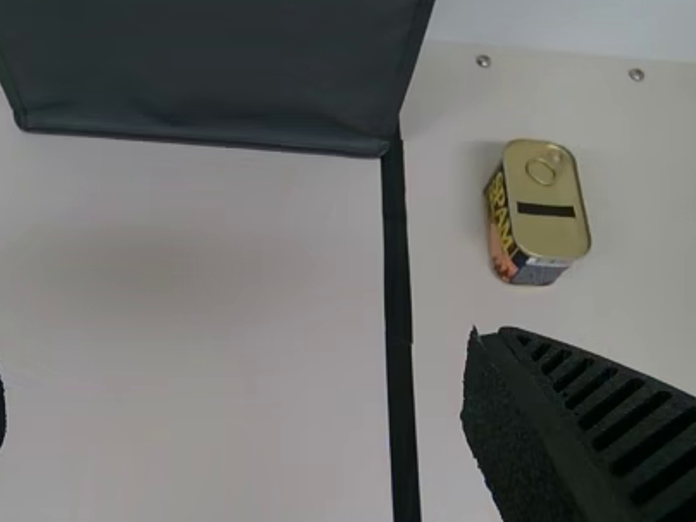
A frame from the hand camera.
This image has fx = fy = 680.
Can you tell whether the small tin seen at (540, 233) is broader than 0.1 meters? No
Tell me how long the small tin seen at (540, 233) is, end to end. 10.7 centimeters
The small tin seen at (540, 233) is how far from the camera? 46.3 centimeters
